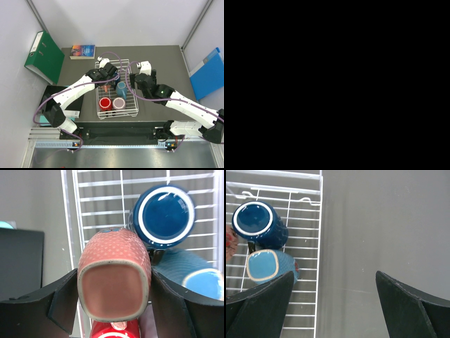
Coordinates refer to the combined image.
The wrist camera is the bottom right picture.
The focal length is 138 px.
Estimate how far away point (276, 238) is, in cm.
29.5
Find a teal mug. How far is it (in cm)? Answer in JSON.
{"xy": [266, 266], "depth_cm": 22.1}
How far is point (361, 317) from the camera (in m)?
0.358
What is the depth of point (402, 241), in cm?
42.1
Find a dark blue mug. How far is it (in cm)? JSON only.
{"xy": [257, 222], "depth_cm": 26.0}
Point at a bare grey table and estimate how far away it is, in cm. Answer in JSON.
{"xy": [384, 240], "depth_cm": 41.6}
